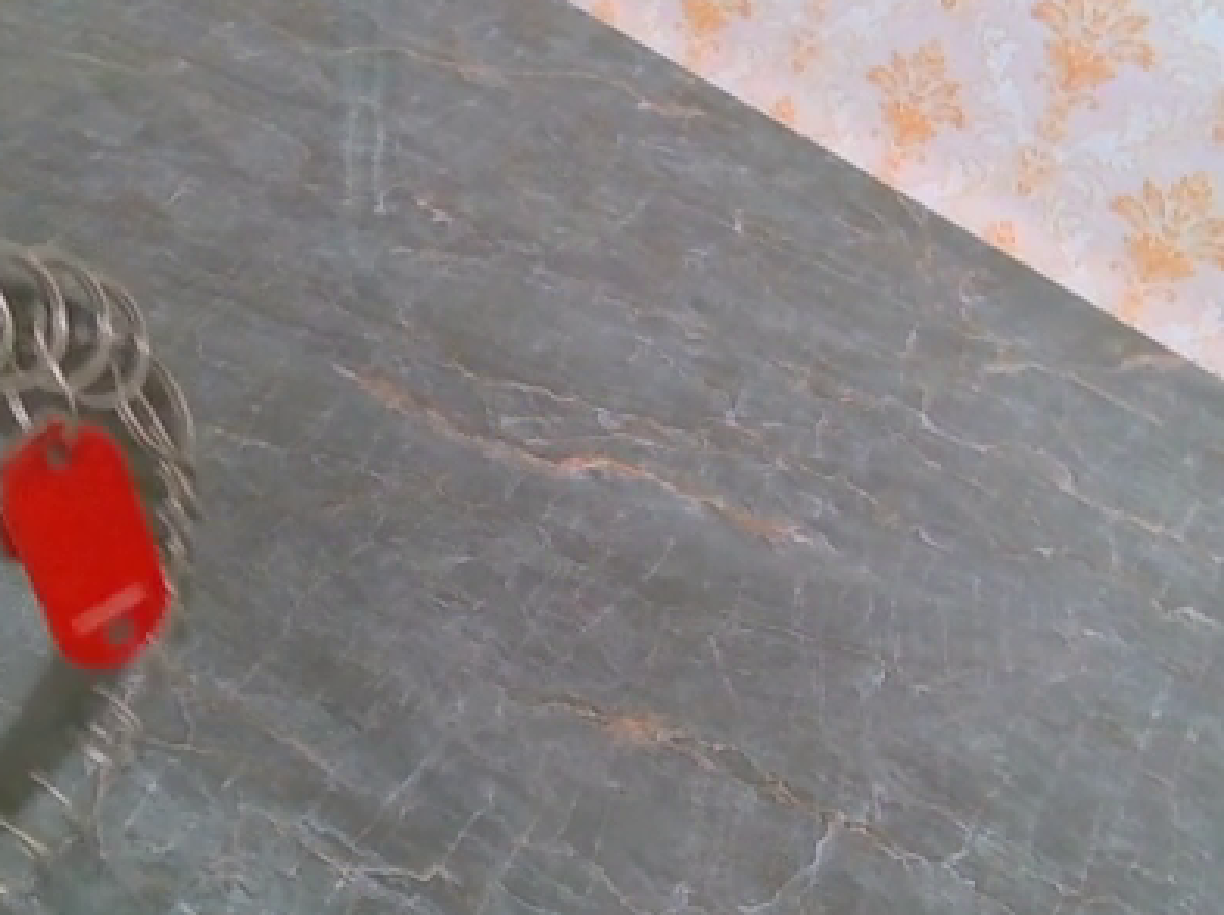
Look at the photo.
Tell me how wide one of the keys is. I need it in cm. Digits only.

2.2

